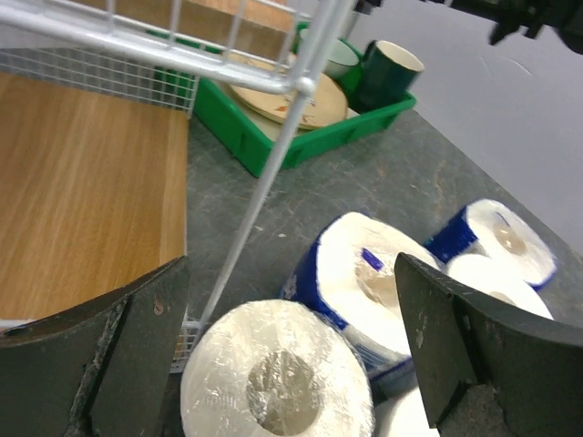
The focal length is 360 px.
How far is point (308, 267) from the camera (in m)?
0.233
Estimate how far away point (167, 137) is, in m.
0.388
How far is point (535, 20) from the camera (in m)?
0.249
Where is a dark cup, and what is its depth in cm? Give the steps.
Position in the image: (392, 67)
Edges: (361, 70), (404, 92)
Apparent size = sqrt((404 - 361)**2 + (92 - 70)**2) = 48 px
Real size ~ 7.7 cm
Depth = focal length * real size / apparent size = 360 * 7.7 / 48 = 57.8 cm
